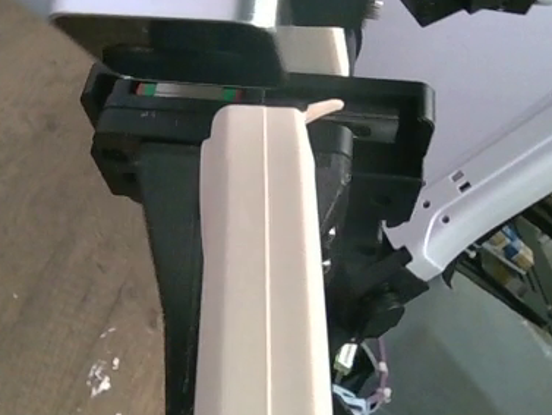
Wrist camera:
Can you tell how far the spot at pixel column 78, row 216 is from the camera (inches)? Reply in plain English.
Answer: Estimated at 18.6 inches.
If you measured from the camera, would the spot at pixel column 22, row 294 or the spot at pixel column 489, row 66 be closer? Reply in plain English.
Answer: Going with the spot at pixel column 22, row 294.
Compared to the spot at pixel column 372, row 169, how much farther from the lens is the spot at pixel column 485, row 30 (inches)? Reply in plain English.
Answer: The spot at pixel column 485, row 30 sits 19.4 inches further back.
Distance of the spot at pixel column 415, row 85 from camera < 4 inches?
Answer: No.
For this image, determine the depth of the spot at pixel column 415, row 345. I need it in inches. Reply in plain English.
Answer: Close to 25.8 inches.
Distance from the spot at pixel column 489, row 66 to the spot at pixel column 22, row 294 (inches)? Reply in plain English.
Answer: Roughly 22.5 inches.
